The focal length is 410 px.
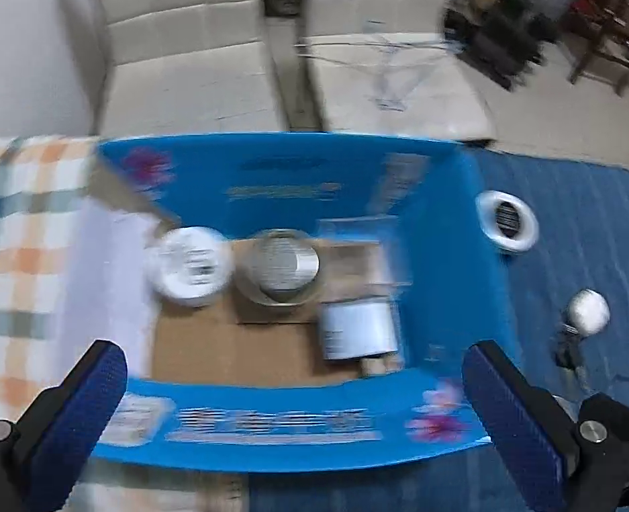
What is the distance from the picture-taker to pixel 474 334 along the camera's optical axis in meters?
0.301

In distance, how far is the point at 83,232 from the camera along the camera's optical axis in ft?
0.949

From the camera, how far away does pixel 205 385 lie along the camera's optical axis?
339mm

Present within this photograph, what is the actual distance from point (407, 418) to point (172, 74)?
886 mm

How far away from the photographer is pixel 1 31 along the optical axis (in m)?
0.554

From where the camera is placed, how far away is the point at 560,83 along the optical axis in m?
1.591

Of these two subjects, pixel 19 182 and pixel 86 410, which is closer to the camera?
pixel 86 410

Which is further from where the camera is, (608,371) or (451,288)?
(608,371)

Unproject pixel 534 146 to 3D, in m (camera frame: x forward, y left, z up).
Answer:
(1.412, -0.868, 0.410)

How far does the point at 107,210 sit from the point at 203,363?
0.157 m

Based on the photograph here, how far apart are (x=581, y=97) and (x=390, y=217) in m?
1.837

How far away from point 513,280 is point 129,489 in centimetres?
42.9

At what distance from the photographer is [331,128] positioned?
0.820 metres

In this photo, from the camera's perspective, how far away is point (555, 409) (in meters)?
0.077

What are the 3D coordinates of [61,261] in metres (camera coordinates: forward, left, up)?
(0.369, 0.260, -0.010)

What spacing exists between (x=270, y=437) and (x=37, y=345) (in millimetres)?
252

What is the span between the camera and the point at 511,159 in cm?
46.7

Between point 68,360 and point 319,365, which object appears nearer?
point 68,360

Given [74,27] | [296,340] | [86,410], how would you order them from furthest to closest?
[74,27] → [296,340] → [86,410]

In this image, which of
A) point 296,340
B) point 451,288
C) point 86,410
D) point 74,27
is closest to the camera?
point 86,410

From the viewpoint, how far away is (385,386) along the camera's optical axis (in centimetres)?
33.5

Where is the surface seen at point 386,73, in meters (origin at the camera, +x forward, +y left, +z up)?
(0.898, -0.174, 0.426)

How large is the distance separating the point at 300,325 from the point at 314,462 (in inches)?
5.90
